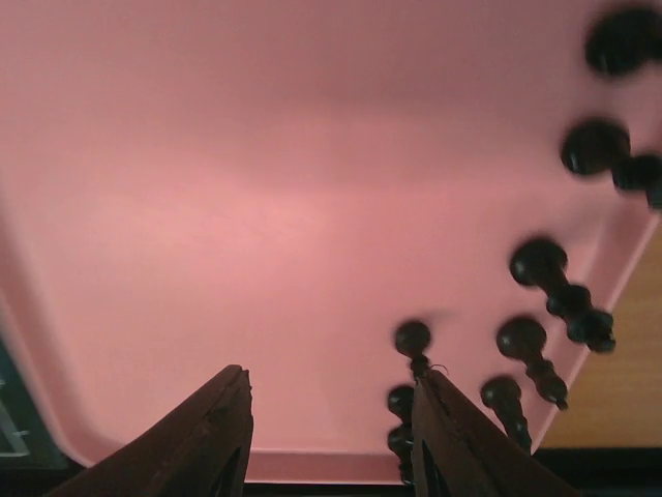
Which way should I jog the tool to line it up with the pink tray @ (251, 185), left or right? Left
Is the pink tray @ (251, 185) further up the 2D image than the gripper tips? Yes
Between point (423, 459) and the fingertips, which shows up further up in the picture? The fingertips
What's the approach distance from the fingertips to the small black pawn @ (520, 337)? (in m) 0.058 m
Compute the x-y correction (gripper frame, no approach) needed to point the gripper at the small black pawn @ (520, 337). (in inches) 2.9 in right, 1.1 in down
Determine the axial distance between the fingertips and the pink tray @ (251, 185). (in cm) 5.6 cm
